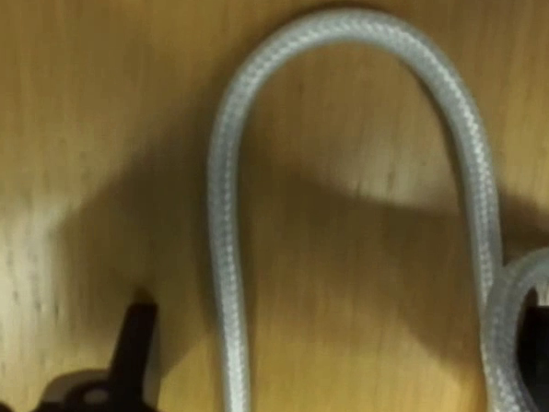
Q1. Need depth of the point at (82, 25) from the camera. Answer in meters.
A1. 0.139

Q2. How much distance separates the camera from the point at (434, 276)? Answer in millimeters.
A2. 162

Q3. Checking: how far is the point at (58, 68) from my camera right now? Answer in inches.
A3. 5.5

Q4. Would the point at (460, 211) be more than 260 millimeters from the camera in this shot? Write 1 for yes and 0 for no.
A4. 0

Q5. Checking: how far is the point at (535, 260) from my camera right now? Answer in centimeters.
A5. 15.9

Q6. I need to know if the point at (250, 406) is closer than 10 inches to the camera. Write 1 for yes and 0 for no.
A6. 1

